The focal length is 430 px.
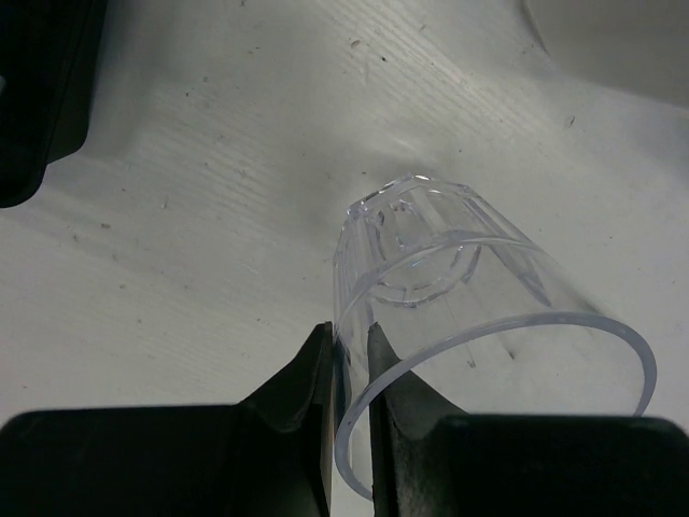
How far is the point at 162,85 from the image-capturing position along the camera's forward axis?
0.526 feet

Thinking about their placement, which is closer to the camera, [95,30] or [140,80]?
[95,30]

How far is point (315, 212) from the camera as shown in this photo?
0.193m

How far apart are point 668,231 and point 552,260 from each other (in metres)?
0.062

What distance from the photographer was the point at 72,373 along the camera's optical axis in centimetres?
22.4

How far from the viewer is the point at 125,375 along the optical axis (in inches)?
8.99

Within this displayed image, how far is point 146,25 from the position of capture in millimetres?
150

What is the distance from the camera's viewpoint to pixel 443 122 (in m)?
0.178

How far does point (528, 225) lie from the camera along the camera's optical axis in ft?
0.681

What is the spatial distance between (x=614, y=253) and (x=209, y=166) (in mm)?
206

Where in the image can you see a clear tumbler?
(463, 285)

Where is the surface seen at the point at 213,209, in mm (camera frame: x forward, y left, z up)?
(187, 62, 25)

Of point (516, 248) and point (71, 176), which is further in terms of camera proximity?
point (516, 248)

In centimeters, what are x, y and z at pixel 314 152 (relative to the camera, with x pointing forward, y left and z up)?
(17.9, 1.6, 4.8)

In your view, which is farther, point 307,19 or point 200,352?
point 200,352

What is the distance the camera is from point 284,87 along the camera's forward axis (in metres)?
0.165

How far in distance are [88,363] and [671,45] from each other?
0.310 metres

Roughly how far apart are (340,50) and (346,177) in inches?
1.98
